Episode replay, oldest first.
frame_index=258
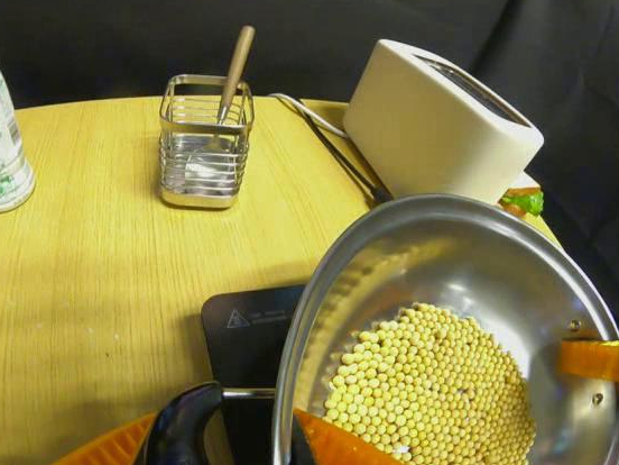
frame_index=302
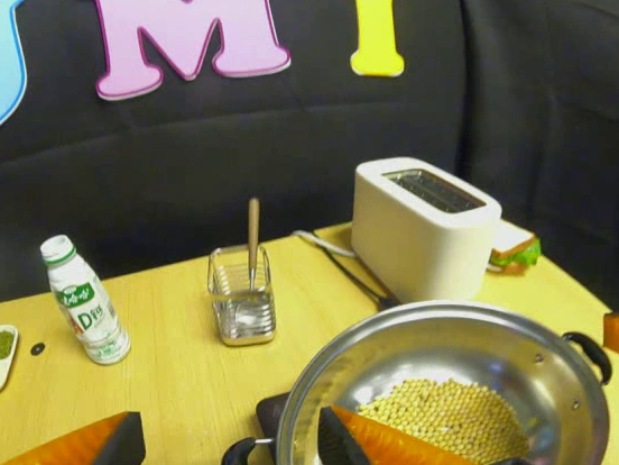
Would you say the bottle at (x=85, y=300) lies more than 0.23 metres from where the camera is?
Yes.

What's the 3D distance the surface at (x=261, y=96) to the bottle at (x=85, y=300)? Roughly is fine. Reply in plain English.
Going straight from the surface at (x=261, y=96) to the bottle at (x=85, y=300) covers 0.51 metres.

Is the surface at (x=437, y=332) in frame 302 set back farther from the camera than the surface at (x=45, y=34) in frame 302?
No.

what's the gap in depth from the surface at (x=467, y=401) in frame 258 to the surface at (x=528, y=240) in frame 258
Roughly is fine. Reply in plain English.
Taking the surface at (x=467, y=401) in frame 258 as the reference, the surface at (x=528, y=240) in frame 258 is farther away by 0.03 metres.

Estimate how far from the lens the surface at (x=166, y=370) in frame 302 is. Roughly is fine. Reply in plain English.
The range from the camera to the surface at (x=166, y=370) in frame 302 is 0.39 metres.

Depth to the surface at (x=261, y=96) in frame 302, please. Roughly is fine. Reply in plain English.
The depth of the surface at (x=261, y=96) in frame 302 is 0.64 metres.

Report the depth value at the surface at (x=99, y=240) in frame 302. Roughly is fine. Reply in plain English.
The camera sees the surface at (x=99, y=240) in frame 302 at a depth of 0.60 metres.

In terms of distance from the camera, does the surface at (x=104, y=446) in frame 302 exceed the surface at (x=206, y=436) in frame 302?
No.

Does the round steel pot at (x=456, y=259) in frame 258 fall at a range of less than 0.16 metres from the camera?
No.

